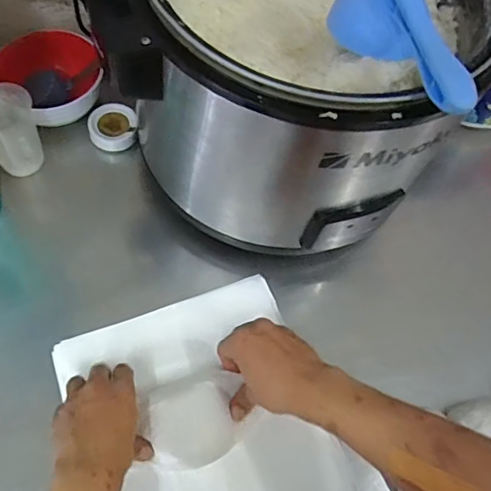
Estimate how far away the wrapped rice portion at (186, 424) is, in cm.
52.4
